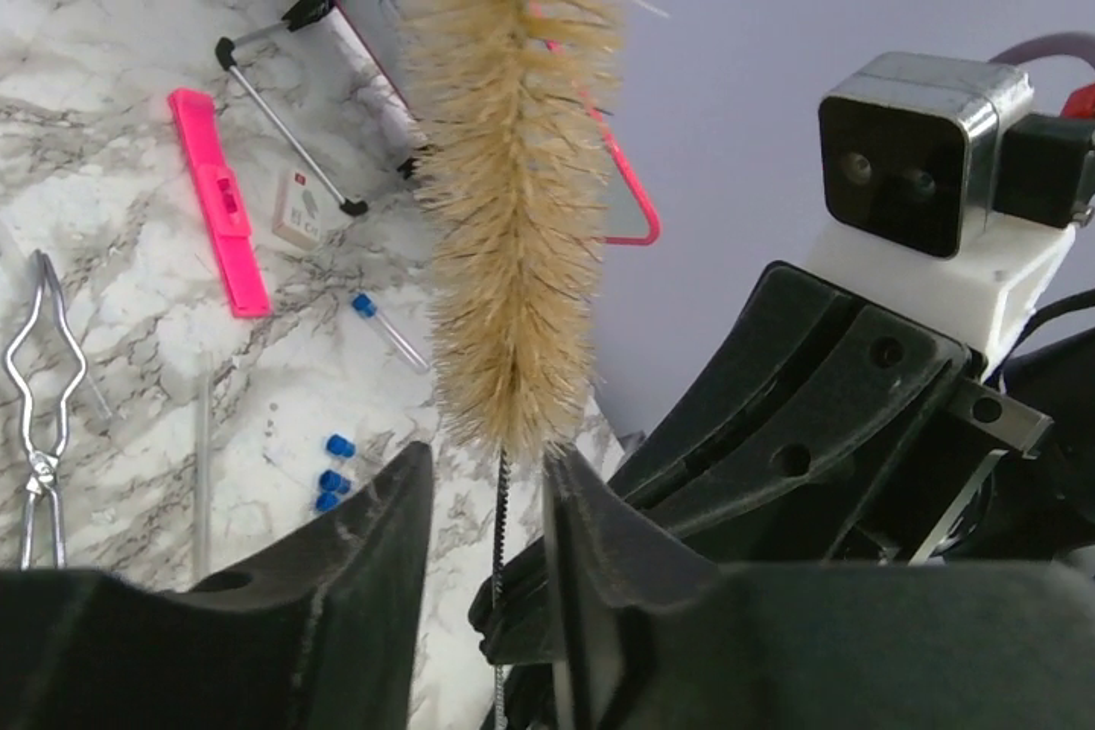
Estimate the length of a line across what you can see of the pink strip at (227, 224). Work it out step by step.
True size ≈ 16.0 cm
Endpoints: (187, 89), (255, 316)
Apparent size = sqrt((255 - 187)^2 + (316 - 89)^2) = 237 px
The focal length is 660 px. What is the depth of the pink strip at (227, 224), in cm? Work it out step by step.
Depth = focal length * true size / apparent size = 660 * 16.0 / 237 = 44.6 cm
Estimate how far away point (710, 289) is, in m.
0.699
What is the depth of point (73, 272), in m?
0.354
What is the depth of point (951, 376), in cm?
14.9
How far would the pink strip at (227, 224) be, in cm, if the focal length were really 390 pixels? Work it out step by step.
Depth = focal length * true size / apparent size = 390 * 16.0 / 237 = 26.3 cm
